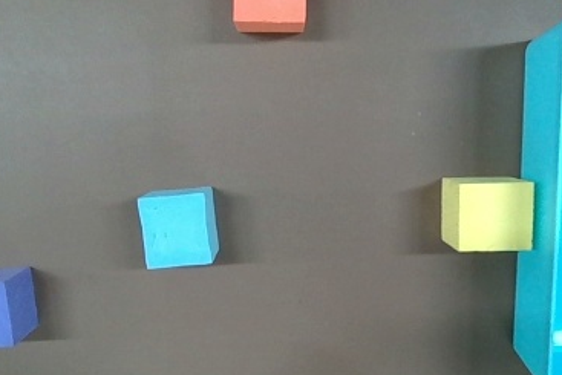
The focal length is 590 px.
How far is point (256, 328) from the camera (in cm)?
58.1
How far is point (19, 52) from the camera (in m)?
0.544
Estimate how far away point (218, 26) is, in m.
0.538
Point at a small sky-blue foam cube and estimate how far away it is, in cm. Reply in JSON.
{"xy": [179, 236], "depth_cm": 51.1}
